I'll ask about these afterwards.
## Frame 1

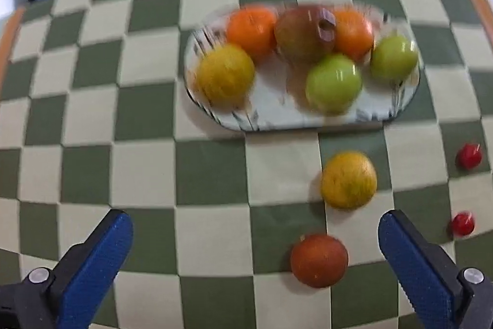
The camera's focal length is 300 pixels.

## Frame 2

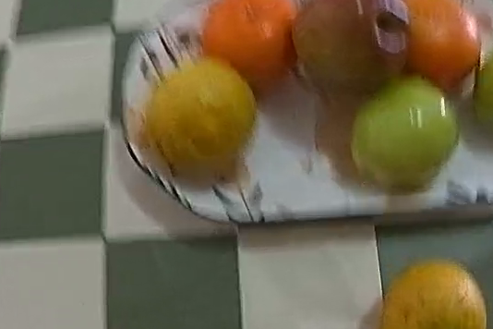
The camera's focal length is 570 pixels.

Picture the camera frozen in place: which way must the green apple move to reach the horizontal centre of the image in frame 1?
left

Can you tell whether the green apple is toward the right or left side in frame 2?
right

